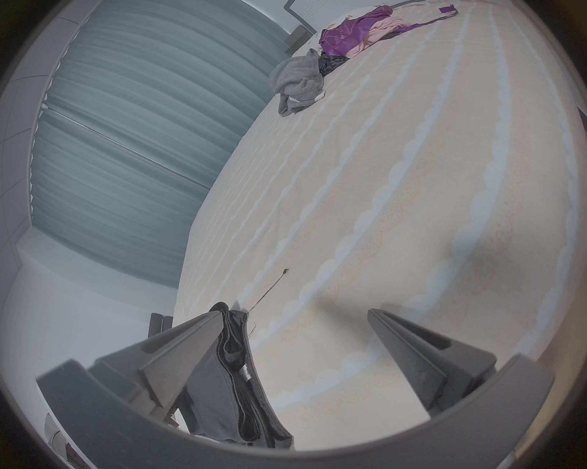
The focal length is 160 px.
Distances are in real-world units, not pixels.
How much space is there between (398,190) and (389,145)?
0.196ft

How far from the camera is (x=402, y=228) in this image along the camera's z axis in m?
0.112

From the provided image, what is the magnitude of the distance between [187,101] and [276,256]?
160.4 centimetres

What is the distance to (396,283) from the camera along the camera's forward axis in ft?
0.336

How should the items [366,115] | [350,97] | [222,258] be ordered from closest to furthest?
[366,115]
[350,97]
[222,258]

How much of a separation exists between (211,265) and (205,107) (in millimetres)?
1416

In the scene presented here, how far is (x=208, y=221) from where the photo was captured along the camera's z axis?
68.2 cm

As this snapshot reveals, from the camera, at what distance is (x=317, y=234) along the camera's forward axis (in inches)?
6.89

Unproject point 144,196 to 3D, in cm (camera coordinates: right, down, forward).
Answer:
(-146.8, -37.7, 121.5)

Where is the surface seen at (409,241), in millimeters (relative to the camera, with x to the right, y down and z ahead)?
(86, 5, 105)

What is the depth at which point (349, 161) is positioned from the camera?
0.582ft

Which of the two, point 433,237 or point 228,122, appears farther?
point 228,122

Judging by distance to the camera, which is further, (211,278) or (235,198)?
(235,198)

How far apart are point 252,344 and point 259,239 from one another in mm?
157

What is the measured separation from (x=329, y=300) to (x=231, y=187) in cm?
56.4

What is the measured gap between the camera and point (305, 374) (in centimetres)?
11.8

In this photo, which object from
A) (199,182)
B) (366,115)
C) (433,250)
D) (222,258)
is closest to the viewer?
(433,250)

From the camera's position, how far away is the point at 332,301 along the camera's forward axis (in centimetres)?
13.3

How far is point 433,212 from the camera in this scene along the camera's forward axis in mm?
97

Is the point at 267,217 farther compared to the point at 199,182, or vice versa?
the point at 199,182

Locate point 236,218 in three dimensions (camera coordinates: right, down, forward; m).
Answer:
(-0.140, -0.039, 0.385)

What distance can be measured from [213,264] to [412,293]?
432mm

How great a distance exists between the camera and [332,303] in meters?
0.132
